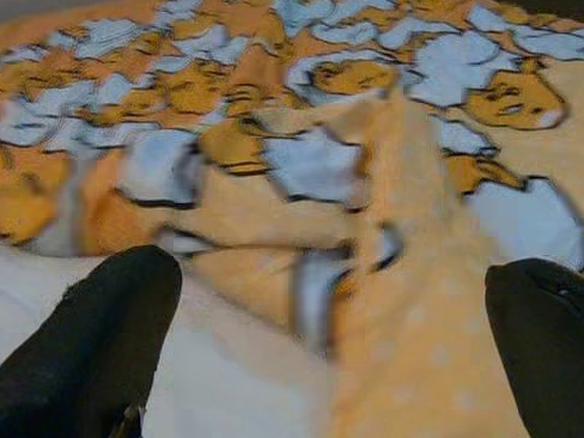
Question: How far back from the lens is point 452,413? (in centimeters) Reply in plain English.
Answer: About 25.2 cm.

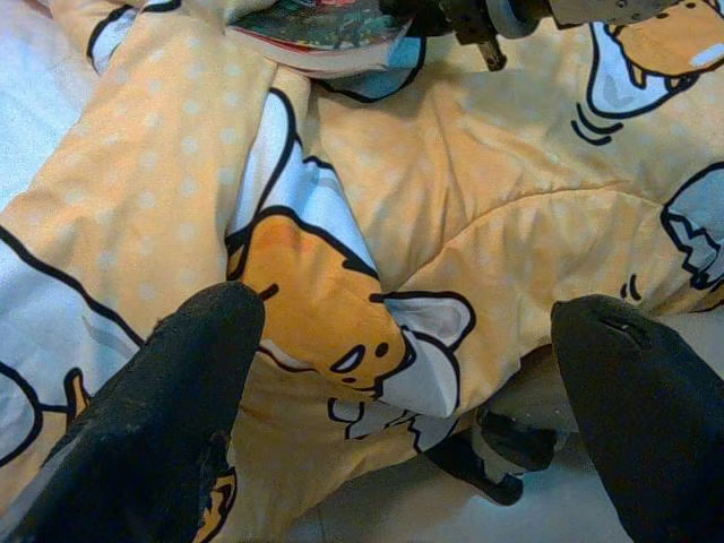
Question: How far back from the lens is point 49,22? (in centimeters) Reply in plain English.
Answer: About 42.7 cm.

